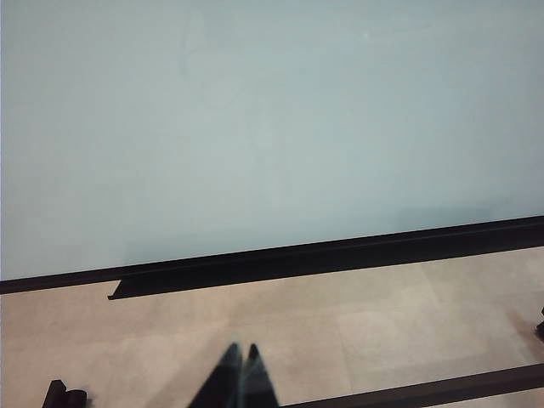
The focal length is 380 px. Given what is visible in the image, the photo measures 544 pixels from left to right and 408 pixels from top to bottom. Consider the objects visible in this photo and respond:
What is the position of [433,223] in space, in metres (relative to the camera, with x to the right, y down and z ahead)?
(0.171, 0.020, 0.429)

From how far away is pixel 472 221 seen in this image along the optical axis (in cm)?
43.2

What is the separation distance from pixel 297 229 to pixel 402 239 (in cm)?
11.8

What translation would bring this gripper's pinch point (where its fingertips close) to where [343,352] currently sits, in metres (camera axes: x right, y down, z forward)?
(0.064, 0.087, 0.233)

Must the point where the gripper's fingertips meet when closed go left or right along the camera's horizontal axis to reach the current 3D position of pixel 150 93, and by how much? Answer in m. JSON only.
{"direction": "left", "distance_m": 0.096}

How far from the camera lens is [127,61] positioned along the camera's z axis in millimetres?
303

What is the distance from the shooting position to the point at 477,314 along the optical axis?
0.345 metres

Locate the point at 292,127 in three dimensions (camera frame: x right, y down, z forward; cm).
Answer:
(1.2, -6.9, 34.6)

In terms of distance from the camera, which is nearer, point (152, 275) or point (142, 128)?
point (142, 128)

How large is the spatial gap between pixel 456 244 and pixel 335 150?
0.175 metres

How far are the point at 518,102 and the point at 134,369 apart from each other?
413mm

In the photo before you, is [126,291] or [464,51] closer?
[464,51]

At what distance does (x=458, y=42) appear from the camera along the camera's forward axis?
31.4cm

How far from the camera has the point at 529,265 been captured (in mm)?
385

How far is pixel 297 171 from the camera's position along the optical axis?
37.3cm

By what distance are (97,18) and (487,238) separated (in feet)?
1.376

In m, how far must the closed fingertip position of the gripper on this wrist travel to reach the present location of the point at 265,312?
0.280

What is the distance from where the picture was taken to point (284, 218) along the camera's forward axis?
40.7cm

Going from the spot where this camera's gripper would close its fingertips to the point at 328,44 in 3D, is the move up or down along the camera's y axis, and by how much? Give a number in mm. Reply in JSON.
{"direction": "up", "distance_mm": 165}

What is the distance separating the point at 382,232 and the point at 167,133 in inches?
9.81

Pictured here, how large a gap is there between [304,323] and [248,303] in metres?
0.060

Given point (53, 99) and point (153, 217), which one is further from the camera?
point (153, 217)

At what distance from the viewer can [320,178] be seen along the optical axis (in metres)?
0.380

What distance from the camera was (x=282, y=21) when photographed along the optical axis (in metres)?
0.294

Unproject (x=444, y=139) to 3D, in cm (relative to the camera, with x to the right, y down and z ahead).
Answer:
(15.7, -6.2, 36.7)
